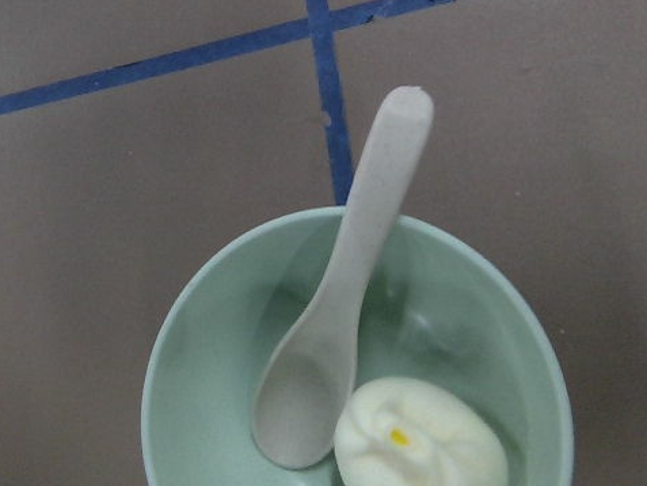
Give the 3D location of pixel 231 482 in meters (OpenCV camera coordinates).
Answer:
(-0.035, 0.090, 0.239)

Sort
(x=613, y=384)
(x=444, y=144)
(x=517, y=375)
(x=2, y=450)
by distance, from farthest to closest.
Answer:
(x=2, y=450)
(x=444, y=144)
(x=613, y=384)
(x=517, y=375)

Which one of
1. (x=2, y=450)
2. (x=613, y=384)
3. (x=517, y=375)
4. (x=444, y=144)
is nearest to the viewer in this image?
(x=517, y=375)

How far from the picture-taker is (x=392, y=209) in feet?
0.706

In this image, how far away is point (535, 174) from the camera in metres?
0.253

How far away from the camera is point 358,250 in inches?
8.68

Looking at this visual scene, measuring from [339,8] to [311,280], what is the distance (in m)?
0.125

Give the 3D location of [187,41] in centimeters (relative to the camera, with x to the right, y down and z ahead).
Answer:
(-6.5, -9.7, 29.3)

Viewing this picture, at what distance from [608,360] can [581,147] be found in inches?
3.20

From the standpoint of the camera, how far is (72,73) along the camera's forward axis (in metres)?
0.305

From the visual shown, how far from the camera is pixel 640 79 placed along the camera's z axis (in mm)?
248

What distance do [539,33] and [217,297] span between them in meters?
0.168

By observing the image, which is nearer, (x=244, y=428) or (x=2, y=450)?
(x=244, y=428)

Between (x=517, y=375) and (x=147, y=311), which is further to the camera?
(x=147, y=311)

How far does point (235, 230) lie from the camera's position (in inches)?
10.87

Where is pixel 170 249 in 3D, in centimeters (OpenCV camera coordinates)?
(-7.0, 0.3, 28.2)

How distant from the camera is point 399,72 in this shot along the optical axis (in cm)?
26.9

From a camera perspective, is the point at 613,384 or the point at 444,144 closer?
the point at 613,384

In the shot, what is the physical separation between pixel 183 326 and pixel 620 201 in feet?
0.560

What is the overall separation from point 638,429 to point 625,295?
0.048 m

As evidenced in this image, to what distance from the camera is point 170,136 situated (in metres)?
0.289

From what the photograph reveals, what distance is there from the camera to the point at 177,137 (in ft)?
0.945

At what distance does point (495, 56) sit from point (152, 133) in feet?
0.516
